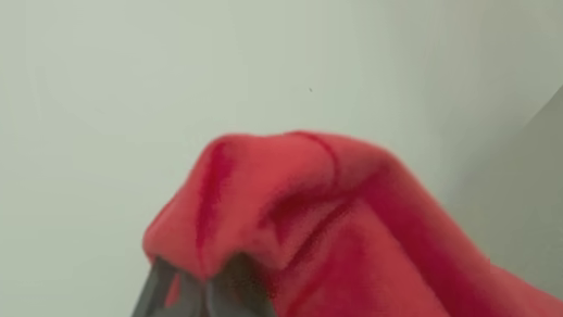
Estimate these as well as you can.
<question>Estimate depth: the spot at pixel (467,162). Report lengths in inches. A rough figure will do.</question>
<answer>~46 inches.</answer>
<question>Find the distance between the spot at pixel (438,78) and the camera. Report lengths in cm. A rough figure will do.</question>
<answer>~117 centimeters.</answer>
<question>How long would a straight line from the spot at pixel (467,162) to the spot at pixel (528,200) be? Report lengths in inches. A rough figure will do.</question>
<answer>~17 inches.</answer>
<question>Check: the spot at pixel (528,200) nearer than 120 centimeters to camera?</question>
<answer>Yes.</answer>
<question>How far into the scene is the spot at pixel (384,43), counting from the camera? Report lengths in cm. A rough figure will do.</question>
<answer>~108 centimeters.</answer>
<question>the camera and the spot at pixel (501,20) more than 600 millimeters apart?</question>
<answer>Yes.</answer>
